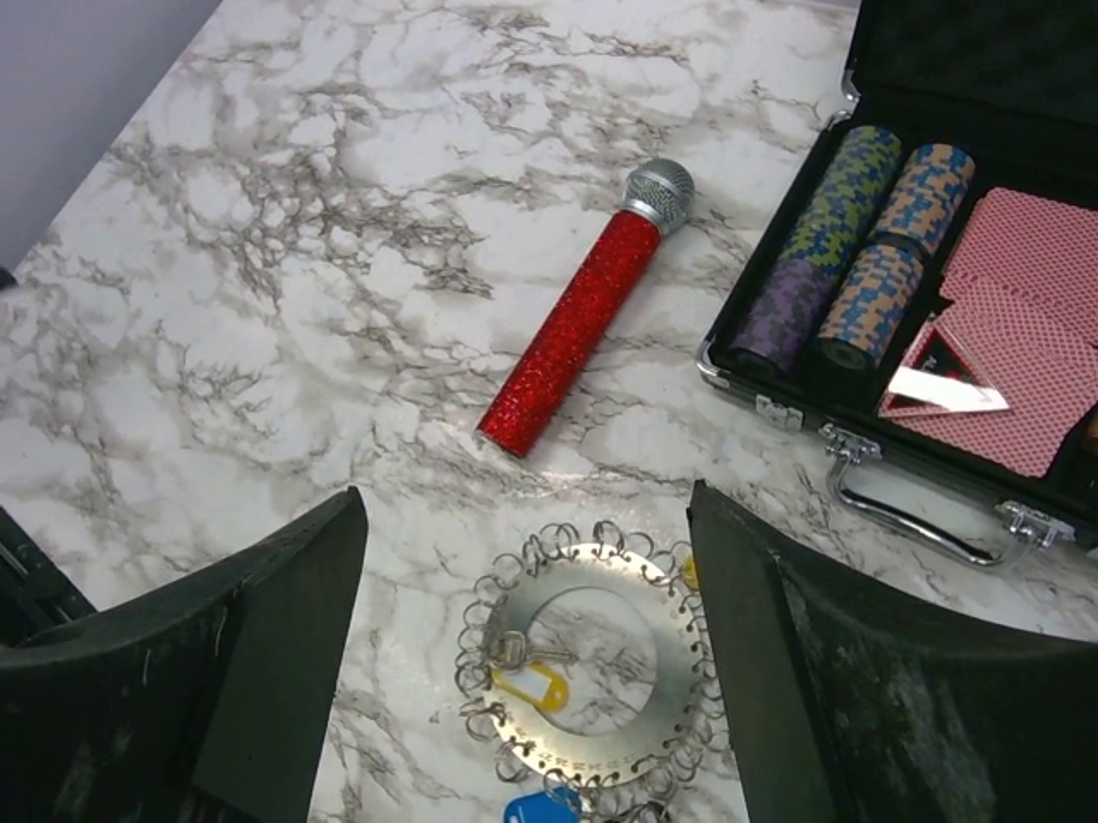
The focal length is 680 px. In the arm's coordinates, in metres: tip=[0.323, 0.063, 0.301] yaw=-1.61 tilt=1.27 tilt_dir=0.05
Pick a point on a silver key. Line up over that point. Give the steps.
Silver key: at (508, 650)
Going straight down, the gripper lands at: (680, 619)
Gap right in the image ≈ -0.109 m
Gap up in the image ≈ -0.015 m
Image right, in the arm's axes = (cos(yaw), sin(yaw)) = (cos(-1.61), sin(-1.61)) = (-0.039, -0.999)
Image up, in the arm's axes = (-sin(yaw), cos(yaw)) = (0.999, -0.039)
Move = gap right × image right + gap up × image up = -0.109 × (-0.039, -0.999) + (-0.015) × (0.999, -0.039) = (-0.011, 0.109) m
Target = tip + move = (0.323, 0.063) + (-0.011, 0.109) = (0.312, 0.172) m
Distance to move = √((-0.011)² + 0.109²) = 0.110 m
Lined up before moving (within 0.02 m)? 0.110 ≥ 0.02, so no
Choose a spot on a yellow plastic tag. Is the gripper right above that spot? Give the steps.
Yellow plastic tag: at (536, 684)
Going straight down, the gripper lands at: (680, 619)
Gap right in the image ≈ -0.092 m
Gap up in the image ≈ -0.036 m
Image right, in the arm's axes = (cos(yaw), sin(yaw)) = (cos(-1.61), sin(-1.61)) = (-0.039, -0.999)
Image up, in the arm's axes = (-sin(yaw), cos(yaw)) = (0.999, -0.039)
Move = gap right × image right + gap up × image up = -0.092 × (-0.039, -0.999) + (-0.036) × (0.999, -0.039) = (-0.032, 0.093) m
Target = tip + move = (0.323, 0.063) + (-0.032, 0.093) = (0.291, 0.156) m
Distance to move = √((-0.032)² + 0.093²) = 0.098 m
Lined up (within 0.02 m)? 0.098 ≥ 0.02, so no
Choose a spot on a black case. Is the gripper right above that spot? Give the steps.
Black case: at (992, 78)
Going straight down, the gripper lands at: (680, 619)
Gap right in the image ≈ 0.218 m
Gap up in the image ≈ 0.300 m
Image right, in the arm's axes = (cos(yaw), sin(yaw)) = (cos(-1.61), sin(-1.61)) = (-0.039, -0.999)
Image up, in the arm's axes = (-sin(yaw), cos(yaw)) = (0.999, -0.039)
Move = gap right × image right + gap up × image up = 0.218 × (-0.039, -0.999) + 0.300 × (0.999, -0.039) = (0.291, -0.229) m
Target = tip + move = (0.323, 0.063) + (0.291, -0.229) = (0.614, -0.166) m
Distance to move = √(0.291² + (-0.229)²) = 0.370 m
Lined up (within 0.02 m)? 0.370 ≥ 0.02, so no
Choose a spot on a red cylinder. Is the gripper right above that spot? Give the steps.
Red cylinder: at (527, 402)
Going straight down, the gripper lands at: (680, 619)
Gap right in the image ≈ -0.085 m
Gap up in the image ≈ 0.138 m
Image right, in the arm's axes = (cos(yaw), sin(yaw)) = (cos(-1.61), sin(-1.61)) = (-0.039, -0.999)
Image up, in the arm's axes = (-sin(yaw), cos(yaw)) = (0.999, -0.039)
Move = gap right × image right + gap up × image up = -0.085 × (-0.039, -0.999) + 0.138 × (0.999, -0.039) = (0.141, 0.080) m
Target = tip + move = (0.323, 0.063) + (0.141, 0.080) = (0.464, 0.143) m
Distance to move = √(0.141² + 0.080²) = 0.162 m
Lined up (within 0.02 m)? 0.162 ≥ 0.02, so no
